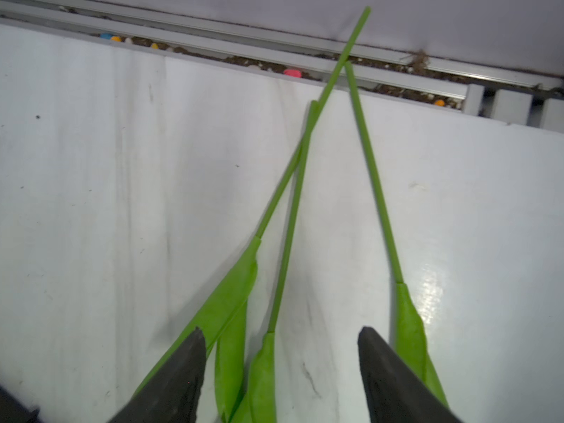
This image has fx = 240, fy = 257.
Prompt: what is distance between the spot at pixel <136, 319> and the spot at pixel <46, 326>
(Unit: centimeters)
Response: 8.0 cm

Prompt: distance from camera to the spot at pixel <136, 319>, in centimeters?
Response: 17.5 cm

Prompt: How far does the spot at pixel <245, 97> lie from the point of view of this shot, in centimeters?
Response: 18.1 cm

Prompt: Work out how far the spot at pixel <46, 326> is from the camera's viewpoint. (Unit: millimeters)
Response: 186 mm

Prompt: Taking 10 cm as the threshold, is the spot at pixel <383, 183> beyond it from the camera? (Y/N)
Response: Y

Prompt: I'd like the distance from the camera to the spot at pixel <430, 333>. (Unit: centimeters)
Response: 14.2 cm

